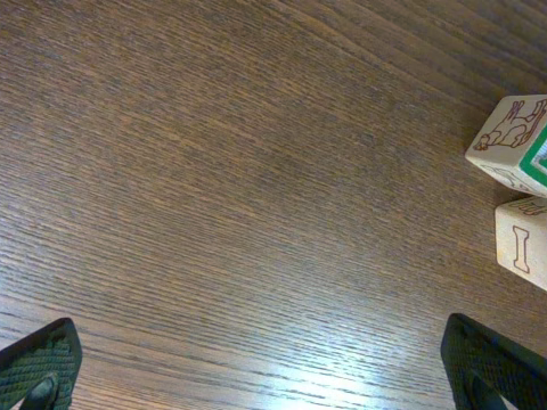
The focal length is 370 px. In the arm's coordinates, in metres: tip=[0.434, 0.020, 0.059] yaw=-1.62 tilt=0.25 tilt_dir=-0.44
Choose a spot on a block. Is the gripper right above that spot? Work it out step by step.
Block: at (545, 142)
Spot straight below the gripper: (247, 249)
Gap right in the image: about 0.104 m
Gap up in the image: about 0.049 m
Image right, in the arm's axes = (cos(yaw), sin(yaw)) = (cos(-1.62), sin(-1.62)) = (-0.049, -0.999)
Image up, in the arm's axes = (-sin(yaw), cos(yaw)) = (0.999, -0.049)
Move = gap right * image right + gap up * image up = 0.104 * (-0.049, -0.999) + 0.049 * (0.999, -0.049) = (0.044, -0.106) m
New position = tip + move = (0.434, 0.020) + (0.044, -0.106) = (0.478, -0.086) m
Length of the move = sqrt(0.044^2 + (-0.106)^2) = 0.115 m
Lined up (within 0.02 m)? 0.115 >= 0.02, so no
